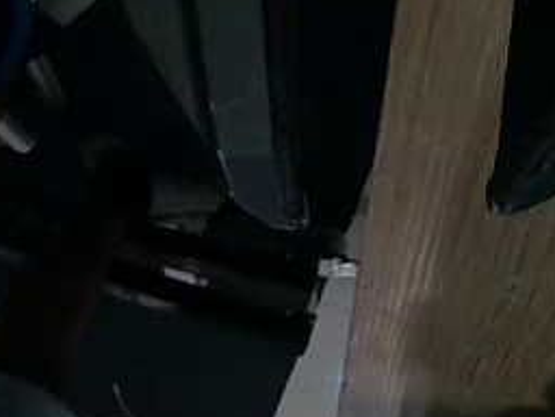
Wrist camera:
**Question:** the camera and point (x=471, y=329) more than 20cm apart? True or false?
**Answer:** True

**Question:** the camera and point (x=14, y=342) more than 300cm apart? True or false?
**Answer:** False

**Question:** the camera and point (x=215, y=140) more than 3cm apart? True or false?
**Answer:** True

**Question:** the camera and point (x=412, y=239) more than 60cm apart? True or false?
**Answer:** False

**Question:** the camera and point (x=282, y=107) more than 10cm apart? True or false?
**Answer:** False

